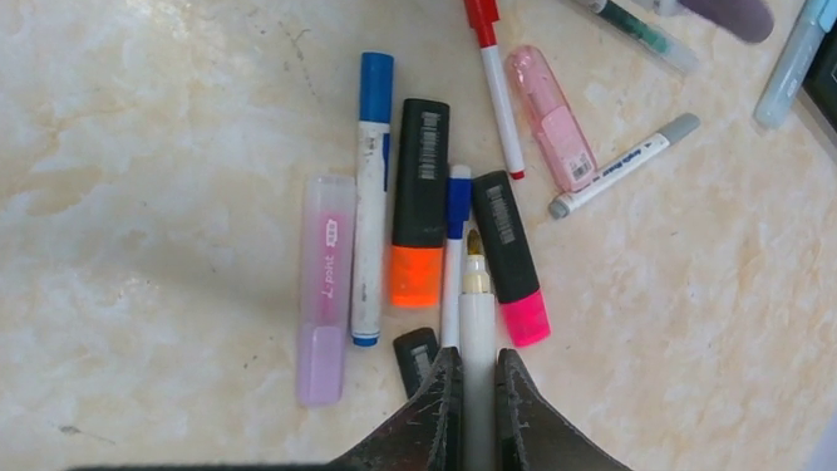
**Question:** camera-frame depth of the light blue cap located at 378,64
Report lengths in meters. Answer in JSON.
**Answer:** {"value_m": 0.249}

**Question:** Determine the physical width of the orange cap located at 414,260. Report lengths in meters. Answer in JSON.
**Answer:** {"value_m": 0.027}

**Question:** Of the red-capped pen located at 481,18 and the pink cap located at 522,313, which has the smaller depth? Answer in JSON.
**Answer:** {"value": "red-capped pen"}

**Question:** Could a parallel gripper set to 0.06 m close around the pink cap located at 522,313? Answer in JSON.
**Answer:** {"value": true}

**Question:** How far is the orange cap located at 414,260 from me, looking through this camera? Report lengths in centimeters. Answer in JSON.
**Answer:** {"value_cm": 28.0}

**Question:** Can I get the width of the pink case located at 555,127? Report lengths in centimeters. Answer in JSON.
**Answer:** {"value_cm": 2.4}

